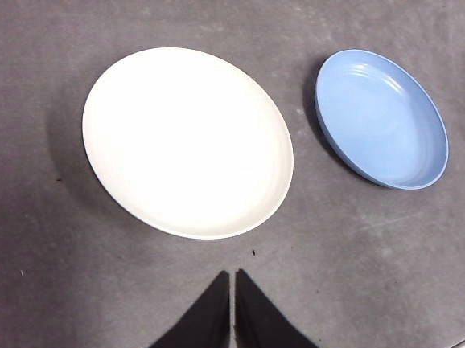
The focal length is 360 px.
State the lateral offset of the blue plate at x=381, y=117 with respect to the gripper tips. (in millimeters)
Right by 197 millimeters
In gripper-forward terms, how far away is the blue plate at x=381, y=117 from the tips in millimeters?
388 millimeters
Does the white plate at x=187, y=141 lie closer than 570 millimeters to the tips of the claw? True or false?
True
